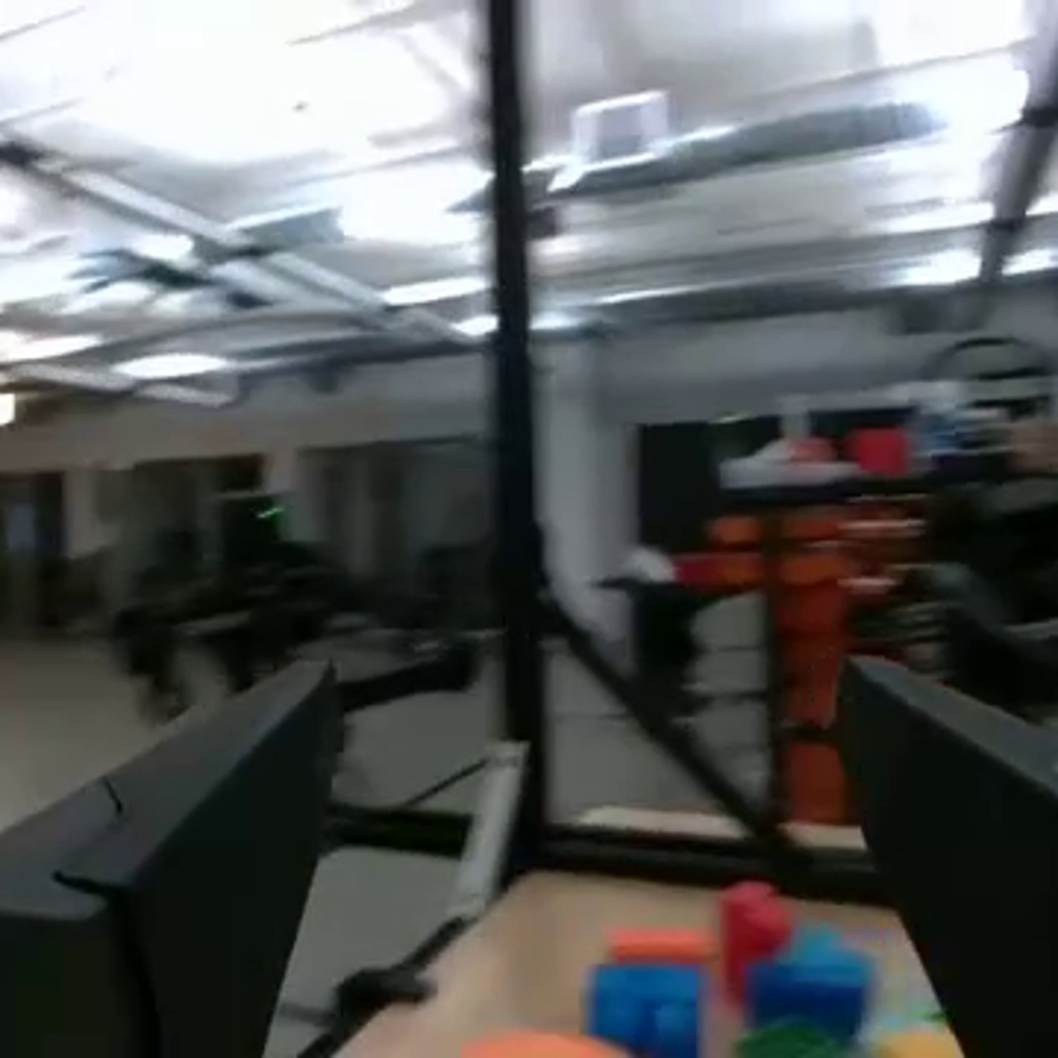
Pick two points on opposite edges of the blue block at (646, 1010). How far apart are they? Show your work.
True size: about 6.0 cm
Edge pixels: (589, 1010), (700, 1010)
Apparent size = 700 - 589 = 111 px
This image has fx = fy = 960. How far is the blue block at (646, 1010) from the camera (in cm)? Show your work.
Distance from the camera = focal length * true size / apparent size = 960 * 6.0 / 111 = 51.9 cm
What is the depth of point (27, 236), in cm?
436.2
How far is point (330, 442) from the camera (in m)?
5.00
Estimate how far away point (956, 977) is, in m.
0.08
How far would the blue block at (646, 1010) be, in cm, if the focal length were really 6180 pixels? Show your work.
Distance from the camera = focal length * true size / apparent size = 6180 * 6.0 / 111 = 334.1 cm
